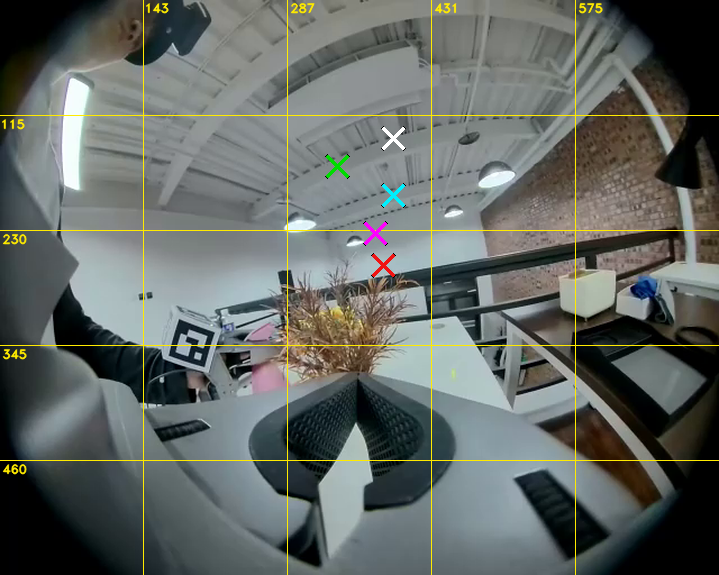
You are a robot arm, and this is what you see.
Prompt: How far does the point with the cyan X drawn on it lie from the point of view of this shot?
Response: 3.65 m

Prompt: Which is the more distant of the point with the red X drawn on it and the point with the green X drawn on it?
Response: the point with the red X drawn on it

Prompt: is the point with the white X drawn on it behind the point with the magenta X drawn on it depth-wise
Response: no

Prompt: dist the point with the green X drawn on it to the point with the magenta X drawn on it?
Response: 2.85 m

